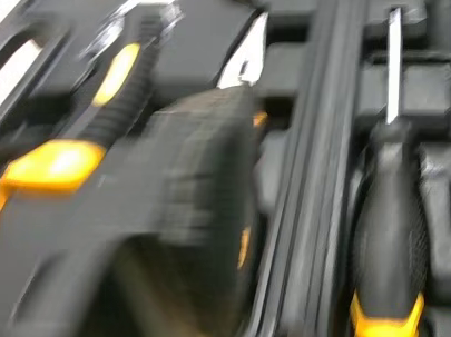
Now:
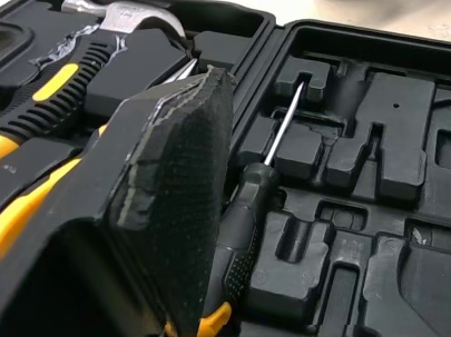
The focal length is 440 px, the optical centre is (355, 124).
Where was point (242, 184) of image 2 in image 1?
[378, 147]
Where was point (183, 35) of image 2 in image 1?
out of view
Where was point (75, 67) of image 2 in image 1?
[133, 53]
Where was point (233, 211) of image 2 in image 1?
[381, 184]
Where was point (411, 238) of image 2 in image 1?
out of view
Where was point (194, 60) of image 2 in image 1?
[264, 15]
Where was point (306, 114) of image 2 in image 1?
[410, 54]
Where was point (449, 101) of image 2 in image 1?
out of view
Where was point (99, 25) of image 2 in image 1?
out of view
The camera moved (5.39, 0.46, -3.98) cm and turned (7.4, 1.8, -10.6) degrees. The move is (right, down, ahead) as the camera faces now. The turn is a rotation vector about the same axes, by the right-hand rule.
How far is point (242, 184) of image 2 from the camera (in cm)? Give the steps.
Same point in image 1: (378, 147)
Lens distortion: small
With the camera's turn undone = (378, 147) rotated by (-7.4, -1.8, 10.6) degrees = (354, 207)
Disparity in x = 354 - 242 = 112 px
Pixels from centre = 354 - 355 = -1 px
Depth = (focal length * move right - pixels from centre * move ahead) / disparity = (440 * 5.39 - (-1) * (-3.98)) / 112 = (2371.6 - 3.98) / 112 = 2367.62 / 112 = 21.1 cm
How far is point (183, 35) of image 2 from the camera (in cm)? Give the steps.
Same point in image 1: out of view, so can't triangulate
Estimated depth ~ 28.4 cm
